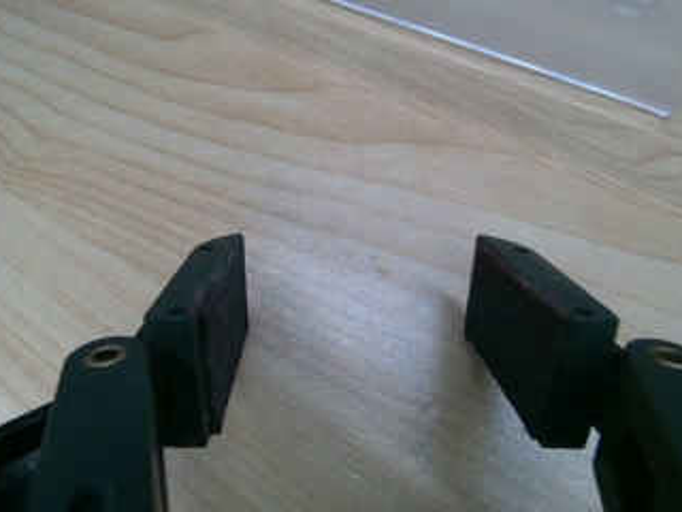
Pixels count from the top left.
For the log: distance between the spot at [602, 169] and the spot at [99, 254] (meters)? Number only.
0.142
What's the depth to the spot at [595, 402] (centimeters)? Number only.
7.2
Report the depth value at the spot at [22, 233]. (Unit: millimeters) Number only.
120
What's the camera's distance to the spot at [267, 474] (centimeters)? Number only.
9.4
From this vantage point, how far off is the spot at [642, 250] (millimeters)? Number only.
124
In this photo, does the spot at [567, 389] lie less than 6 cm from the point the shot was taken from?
No.
